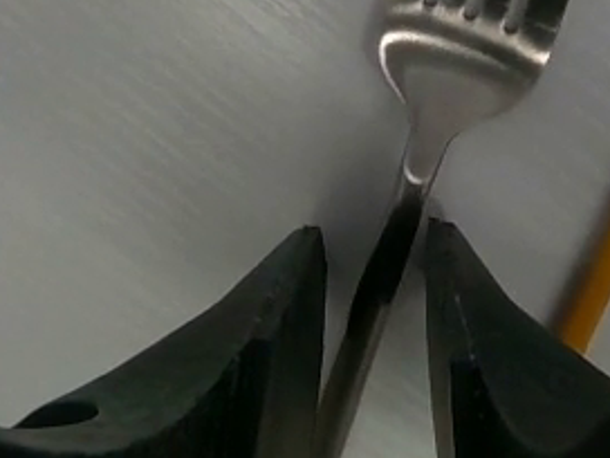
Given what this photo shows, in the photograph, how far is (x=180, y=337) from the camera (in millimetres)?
100

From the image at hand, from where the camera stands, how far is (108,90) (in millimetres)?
149

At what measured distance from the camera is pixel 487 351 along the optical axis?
0.298ft

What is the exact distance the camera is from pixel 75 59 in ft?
0.484

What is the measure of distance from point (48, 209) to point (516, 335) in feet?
0.315

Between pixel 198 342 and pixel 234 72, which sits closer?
pixel 198 342

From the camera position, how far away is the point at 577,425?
0.069m

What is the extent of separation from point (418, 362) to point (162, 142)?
5.9 cm

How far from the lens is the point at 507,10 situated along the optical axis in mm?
127

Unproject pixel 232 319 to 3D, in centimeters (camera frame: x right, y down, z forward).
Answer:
(-0.8, 1.0, 10.4)

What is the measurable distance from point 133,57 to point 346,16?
0.036 metres

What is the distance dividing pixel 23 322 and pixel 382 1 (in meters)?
0.092

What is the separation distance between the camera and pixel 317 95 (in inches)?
5.58

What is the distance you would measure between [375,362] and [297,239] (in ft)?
0.118

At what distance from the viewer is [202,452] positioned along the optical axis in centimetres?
7.2

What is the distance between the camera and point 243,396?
0.293 feet

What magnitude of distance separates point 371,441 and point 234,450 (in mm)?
91

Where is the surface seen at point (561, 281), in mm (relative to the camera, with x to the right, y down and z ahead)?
(44, 9, 148)

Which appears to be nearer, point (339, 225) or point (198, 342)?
point (198, 342)

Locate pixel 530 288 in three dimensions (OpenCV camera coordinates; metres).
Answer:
(0.039, 0.010, 0.150)
